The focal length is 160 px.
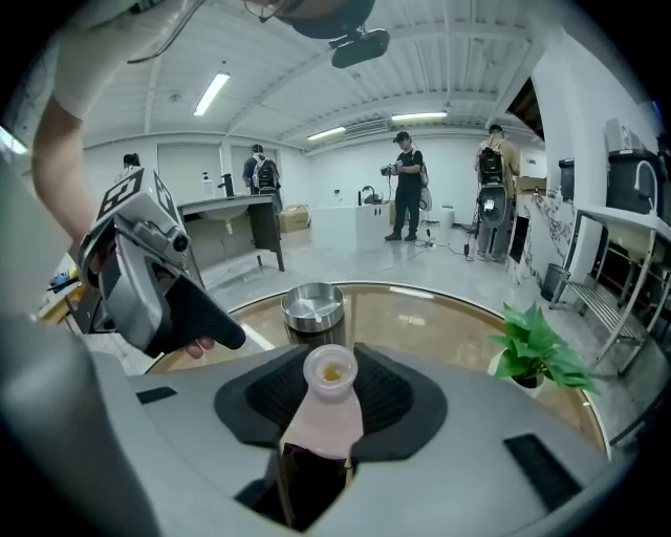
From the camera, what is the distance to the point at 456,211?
372.6 cm

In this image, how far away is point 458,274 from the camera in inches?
49.73

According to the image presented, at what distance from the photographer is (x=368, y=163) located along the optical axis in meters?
4.504

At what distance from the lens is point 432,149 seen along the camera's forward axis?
3.423m

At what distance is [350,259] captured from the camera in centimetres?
181.6

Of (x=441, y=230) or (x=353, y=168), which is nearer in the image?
(x=441, y=230)

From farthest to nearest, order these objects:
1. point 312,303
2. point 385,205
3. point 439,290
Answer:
1. point 385,205
2. point 439,290
3. point 312,303

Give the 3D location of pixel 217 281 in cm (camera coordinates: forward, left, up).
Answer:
(150.2, 123.5, -16.6)

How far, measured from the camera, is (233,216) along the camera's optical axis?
1.187m

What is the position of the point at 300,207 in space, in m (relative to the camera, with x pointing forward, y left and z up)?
(4.154, 0.855, 1.622)

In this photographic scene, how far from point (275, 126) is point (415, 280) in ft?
16.570

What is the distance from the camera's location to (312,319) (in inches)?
8.41

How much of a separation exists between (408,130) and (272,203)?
4.544 meters

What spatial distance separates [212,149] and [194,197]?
1.371 m

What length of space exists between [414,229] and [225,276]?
9.038 feet

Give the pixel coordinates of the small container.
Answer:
(326, 419)

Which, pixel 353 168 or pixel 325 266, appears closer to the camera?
pixel 325 266

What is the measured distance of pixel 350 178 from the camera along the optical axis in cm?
499.8
